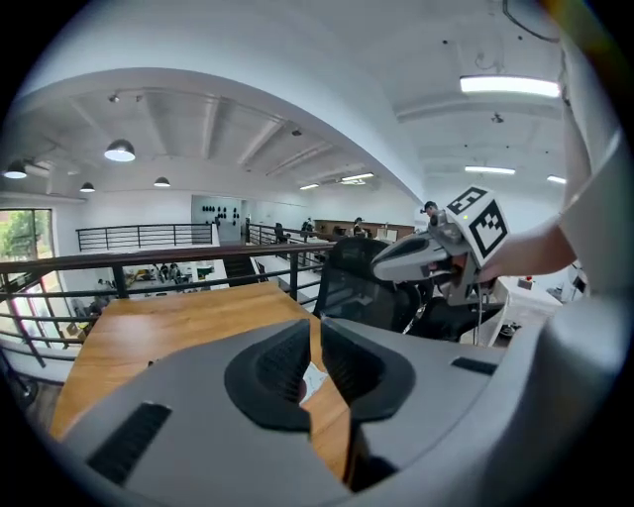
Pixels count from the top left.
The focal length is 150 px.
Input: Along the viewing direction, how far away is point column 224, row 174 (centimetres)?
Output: approx. 485 cm
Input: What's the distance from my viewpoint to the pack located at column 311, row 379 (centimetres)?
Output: approx. 35 cm
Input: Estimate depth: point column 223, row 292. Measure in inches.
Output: approx. 30 in
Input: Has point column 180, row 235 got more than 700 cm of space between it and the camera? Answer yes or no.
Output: no
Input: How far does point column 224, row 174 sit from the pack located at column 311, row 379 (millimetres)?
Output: approx. 6553 mm
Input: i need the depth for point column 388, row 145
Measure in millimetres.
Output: approx. 2059 mm
